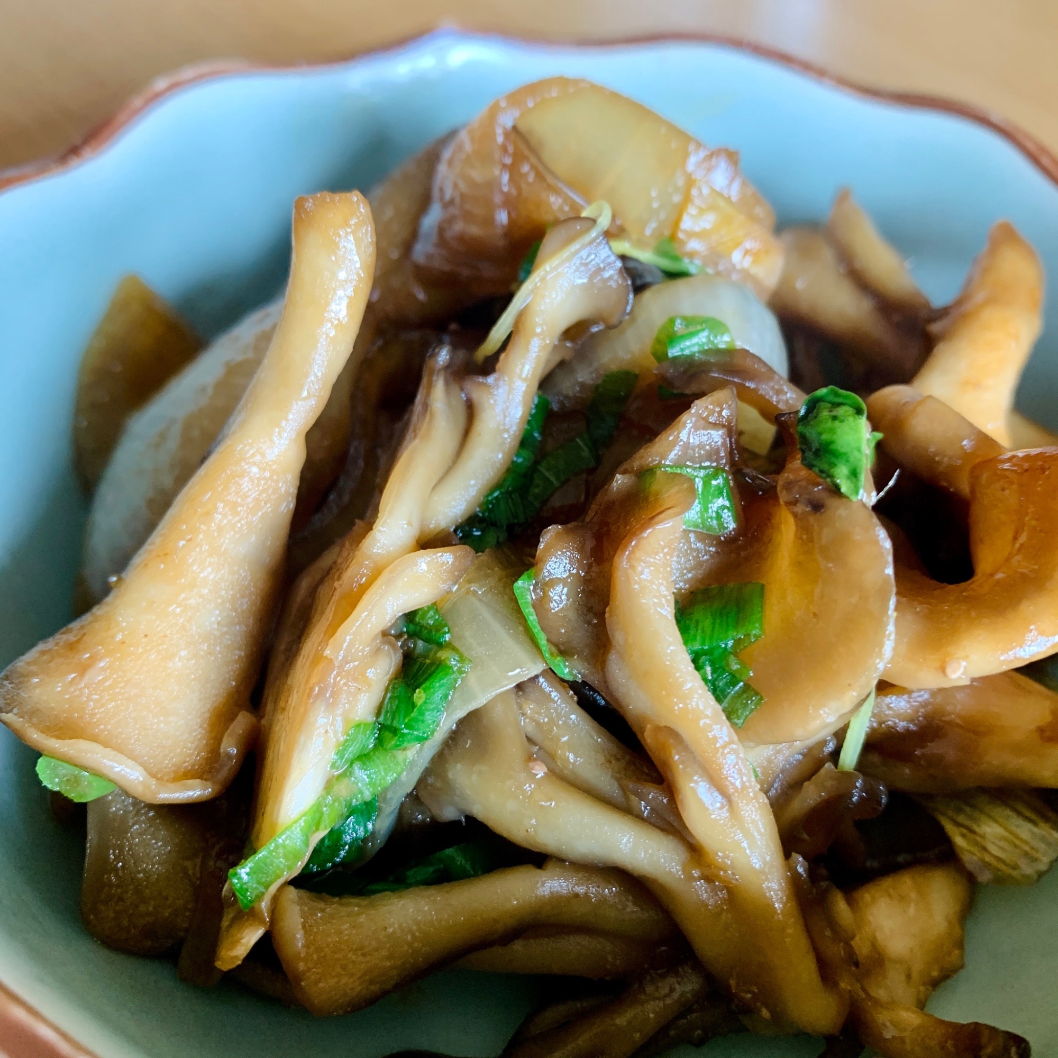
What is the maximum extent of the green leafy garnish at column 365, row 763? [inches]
1 inch
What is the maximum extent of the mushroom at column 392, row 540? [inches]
3 inches
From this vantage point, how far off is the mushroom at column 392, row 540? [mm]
109 millimeters
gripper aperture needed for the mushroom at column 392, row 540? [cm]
2 centimeters
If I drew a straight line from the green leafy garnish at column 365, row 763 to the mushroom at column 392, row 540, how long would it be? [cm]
2 centimeters
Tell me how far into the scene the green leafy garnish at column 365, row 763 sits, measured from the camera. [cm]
11 centimeters
